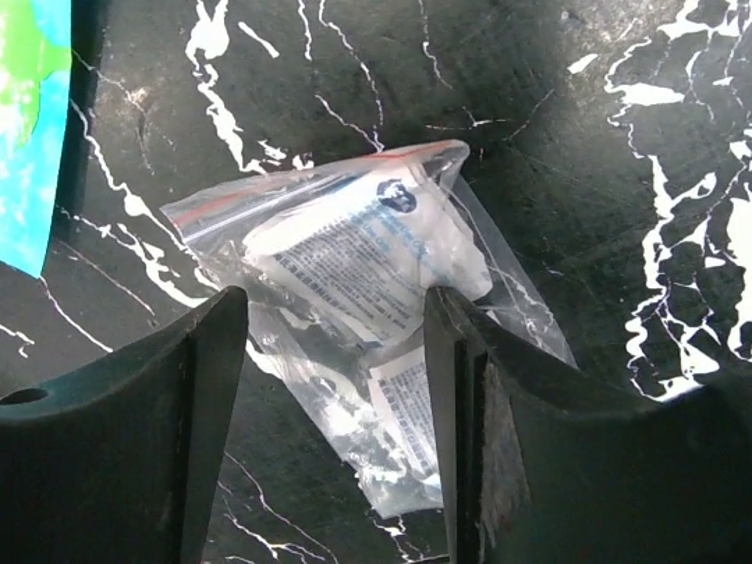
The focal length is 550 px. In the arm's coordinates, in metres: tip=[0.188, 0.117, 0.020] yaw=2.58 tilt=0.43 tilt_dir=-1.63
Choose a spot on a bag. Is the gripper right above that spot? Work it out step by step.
Bag: pixel (337, 247)
Spot straight below the gripper: (334, 296)
Error right in the picture ≈ 0.002 m
Error up in the picture ≈ 0.018 m
Picture right, in the arm's axes = (cos(yaw), sin(yaw)) = (cos(2.58), sin(2.58)) = (-0.846, 0.533)
Picture up, in the arm's axes = (-sin(yaw), cos(yaw)) = (-0.533, -0.846)
Move = error right * picture right + error up * picture up = 0.002 * (-0.846, 0.533) + 0.018 * (-0.533, -0.846) = (-0.011, -0.014) m
Goal = tip + move = (0.188, 0.117) + (-0.011, -0.014) = (0.177, 0.103) m
Distance to move = sqrt((-0.011)^2 + (-0.014)^2) = 0.018 m
Lined up (within 0.02 m)? 0.018 < 0.02, so yes
